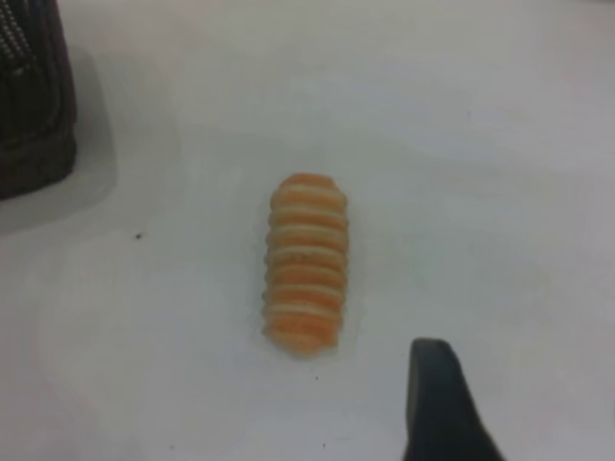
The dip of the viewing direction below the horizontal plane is 62 deg.
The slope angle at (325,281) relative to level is 22 deg.
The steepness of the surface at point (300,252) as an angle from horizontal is 2 deg.
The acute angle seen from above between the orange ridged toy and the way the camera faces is 4 deg.
